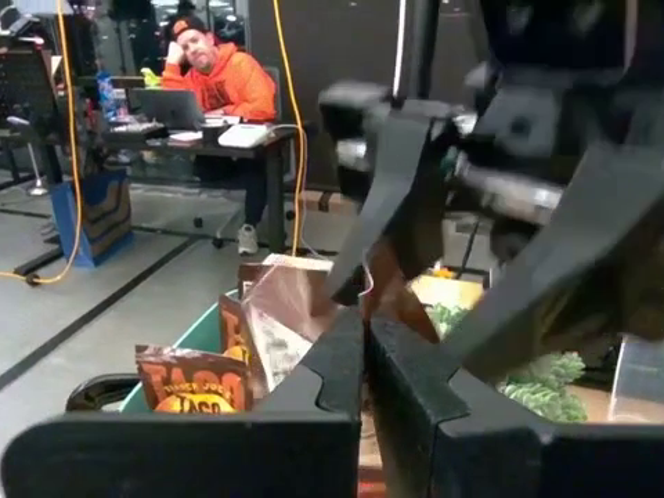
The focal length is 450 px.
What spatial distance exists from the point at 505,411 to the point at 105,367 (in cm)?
200.7

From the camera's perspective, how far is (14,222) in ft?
10.460

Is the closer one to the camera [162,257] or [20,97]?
[20,97]

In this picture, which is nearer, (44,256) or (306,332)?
(306,332)

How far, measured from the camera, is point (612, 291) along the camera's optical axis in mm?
131

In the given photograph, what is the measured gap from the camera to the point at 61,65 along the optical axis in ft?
6.291

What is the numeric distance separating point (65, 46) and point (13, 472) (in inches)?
91.30

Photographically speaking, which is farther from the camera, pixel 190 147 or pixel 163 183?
pixel 163 183

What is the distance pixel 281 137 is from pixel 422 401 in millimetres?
2111

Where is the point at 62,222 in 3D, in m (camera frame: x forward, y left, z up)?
(2.562, 1.591, 0.159)

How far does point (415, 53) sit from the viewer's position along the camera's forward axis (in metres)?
0.763

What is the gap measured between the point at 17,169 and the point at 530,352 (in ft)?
16.146

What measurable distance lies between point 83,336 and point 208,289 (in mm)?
648

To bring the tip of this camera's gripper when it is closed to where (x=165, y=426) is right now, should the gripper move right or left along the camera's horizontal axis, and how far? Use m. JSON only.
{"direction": "left", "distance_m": 0.018}

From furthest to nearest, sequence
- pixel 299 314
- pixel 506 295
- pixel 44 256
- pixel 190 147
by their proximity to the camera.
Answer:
pixel 44 256, pixel 190 147, pixel 299 314, pixel 506 295

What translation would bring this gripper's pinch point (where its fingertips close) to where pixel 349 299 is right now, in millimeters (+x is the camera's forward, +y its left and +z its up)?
(28, 0, 5)

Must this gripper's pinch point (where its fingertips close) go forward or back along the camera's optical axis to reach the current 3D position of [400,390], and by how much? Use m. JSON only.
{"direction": "back", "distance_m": 0.035}

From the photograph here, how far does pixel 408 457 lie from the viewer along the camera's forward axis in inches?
2.83

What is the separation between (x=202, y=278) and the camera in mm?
2500

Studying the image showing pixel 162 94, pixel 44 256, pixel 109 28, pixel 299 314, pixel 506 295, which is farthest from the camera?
pixel 109 28

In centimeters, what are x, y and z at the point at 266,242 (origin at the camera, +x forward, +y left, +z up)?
(240.2, 35.6, 3.3)

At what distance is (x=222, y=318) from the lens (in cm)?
34.1

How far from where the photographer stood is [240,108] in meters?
2.215

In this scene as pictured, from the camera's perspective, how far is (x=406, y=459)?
0.073 metres

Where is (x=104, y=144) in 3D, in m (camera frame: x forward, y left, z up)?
(2.090, 1.090, 0.500)

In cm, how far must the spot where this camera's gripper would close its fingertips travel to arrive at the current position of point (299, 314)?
3.1

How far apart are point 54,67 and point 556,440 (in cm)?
237.6
